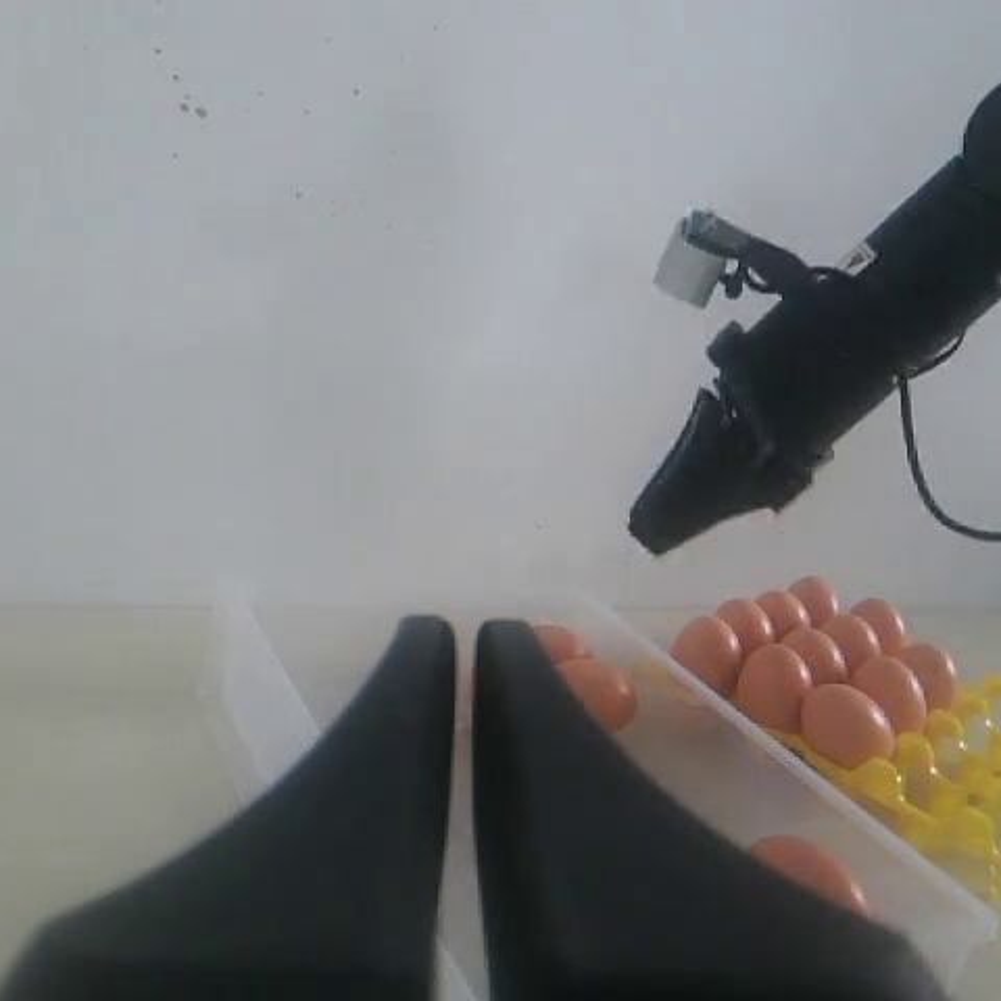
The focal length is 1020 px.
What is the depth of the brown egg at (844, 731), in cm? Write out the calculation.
Actual size ≈ 4.2 cm
Opposite edges: (830, 758), (866, 694)
Size in pixels = √((866 - 830)² + (758 - 694)²) = 73 px
Depth = focal length × actual size / size in pixels = 1020 × 4.2 / 73 = 58.7 cm
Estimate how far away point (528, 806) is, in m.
0.07
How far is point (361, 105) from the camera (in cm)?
59.5
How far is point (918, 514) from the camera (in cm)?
82.5
